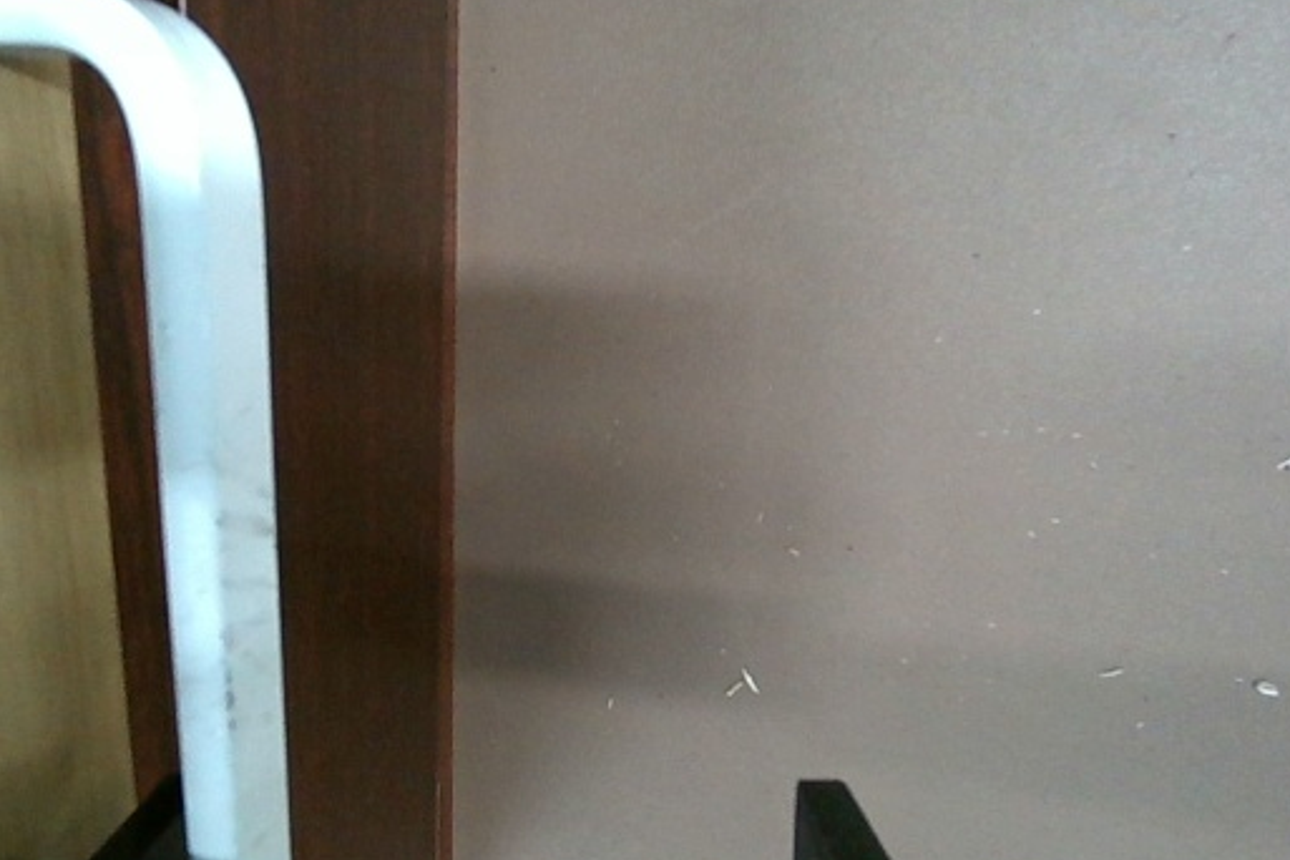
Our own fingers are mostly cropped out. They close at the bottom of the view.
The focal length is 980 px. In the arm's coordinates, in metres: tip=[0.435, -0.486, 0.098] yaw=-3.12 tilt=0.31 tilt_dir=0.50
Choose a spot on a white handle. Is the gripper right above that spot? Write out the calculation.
White handle: pixel (177, 91)
Spot straight below the gripper: (641, 595)
Error right in the image ≈ -0.013 m
Error up in the image ≈ 0.112 m
Image right, in the arm's axes = (cos(yaw), sin(yaw)) = (cos(-3.12), sin(-3.12)) = (-1.000, -0.022)
Image up, in the arm's axes = (-sin(yaw), cos(yaw)) = (0.022, -1.000)
Move = error right × image right + error up × image up = -0.013 × (-1.000, -0.022) + 0.112 × (0.022, -1.000) = (0.015, -0.112) m
Target = tip + move = (0.435, -0.486) + (0.015, -0.112) = (0.450, -0.598) m
Distance to move = √(0.015² + (-0.112)²) = 0.113 m
Lined up (within 0.02 m)? 0.113 ≥ 0.02, so no
